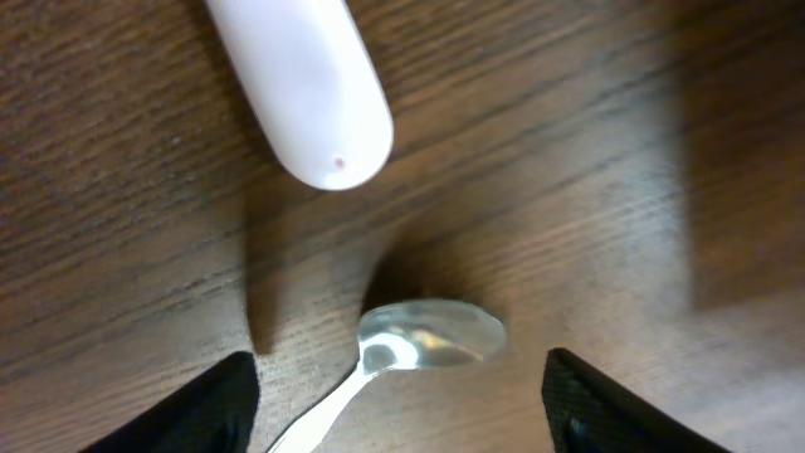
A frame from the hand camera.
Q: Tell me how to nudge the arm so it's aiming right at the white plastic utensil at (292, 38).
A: left by 17mm, up by 71mm
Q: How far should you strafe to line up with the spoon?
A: right by 5mm
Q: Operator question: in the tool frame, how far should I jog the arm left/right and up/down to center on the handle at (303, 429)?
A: left by 27mm, down by 29mm
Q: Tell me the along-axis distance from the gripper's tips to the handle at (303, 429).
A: approximately 6mm
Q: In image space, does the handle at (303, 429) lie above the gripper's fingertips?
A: no
